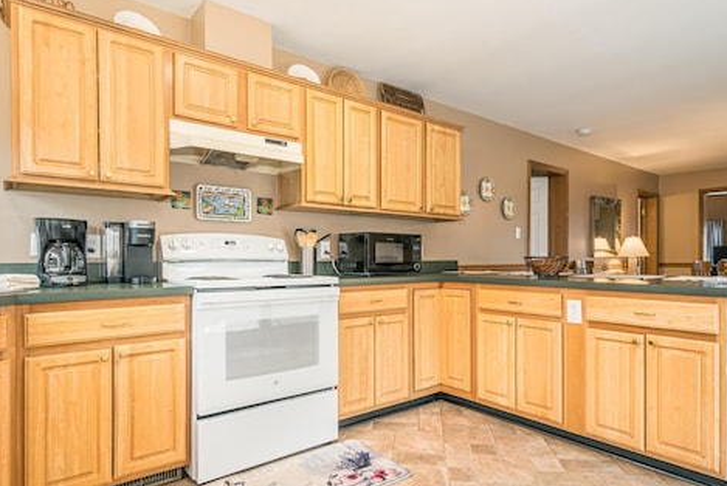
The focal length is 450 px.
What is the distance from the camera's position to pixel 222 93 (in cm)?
256

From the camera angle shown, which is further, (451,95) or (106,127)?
(451,95)

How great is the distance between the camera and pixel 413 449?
8.09 ft

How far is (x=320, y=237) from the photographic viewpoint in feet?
10.8

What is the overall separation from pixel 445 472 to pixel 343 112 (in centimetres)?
226

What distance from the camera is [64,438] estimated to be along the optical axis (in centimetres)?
185

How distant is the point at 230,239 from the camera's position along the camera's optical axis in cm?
274

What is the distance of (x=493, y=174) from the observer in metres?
4.66

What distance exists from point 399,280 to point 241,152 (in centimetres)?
127

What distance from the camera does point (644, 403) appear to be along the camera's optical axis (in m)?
2.17

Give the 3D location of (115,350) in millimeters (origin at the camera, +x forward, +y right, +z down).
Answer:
(1956, -1046, 458)

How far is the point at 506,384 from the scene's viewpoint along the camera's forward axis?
2.82m

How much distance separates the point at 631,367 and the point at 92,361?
2498mm

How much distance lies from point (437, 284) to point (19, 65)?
260 centimetres

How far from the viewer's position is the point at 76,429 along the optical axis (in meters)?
1.87

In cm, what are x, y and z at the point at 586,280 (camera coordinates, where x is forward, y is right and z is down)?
(247, 125, 21)

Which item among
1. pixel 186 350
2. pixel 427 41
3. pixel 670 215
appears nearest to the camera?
pixel 186 350

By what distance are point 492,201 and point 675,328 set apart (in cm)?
269

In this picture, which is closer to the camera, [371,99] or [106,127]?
[106,127]

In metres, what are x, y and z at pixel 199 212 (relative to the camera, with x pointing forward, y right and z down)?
(2.75, -0.98, -0.18)

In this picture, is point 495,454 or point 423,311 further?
point 423,311

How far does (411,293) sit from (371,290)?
36 cm

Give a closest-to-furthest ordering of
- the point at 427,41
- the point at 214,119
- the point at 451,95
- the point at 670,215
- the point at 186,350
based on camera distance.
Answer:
the point at 186,350, the point at 214,119, the point at 427,41, the point at 451,95, the point at 670,215
